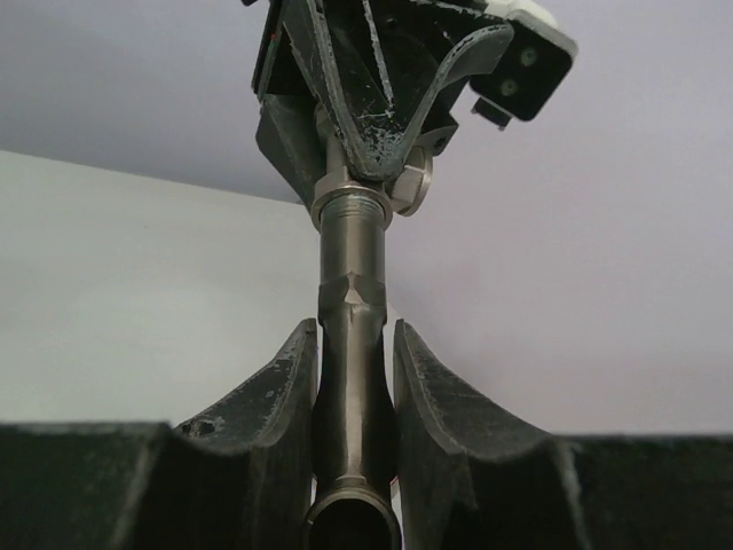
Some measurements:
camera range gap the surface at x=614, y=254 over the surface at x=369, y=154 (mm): 533
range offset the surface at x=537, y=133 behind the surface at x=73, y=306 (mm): 277
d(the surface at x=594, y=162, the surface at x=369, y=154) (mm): 650
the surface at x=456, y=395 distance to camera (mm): 91
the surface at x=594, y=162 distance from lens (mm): 700
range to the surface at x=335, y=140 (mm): 173
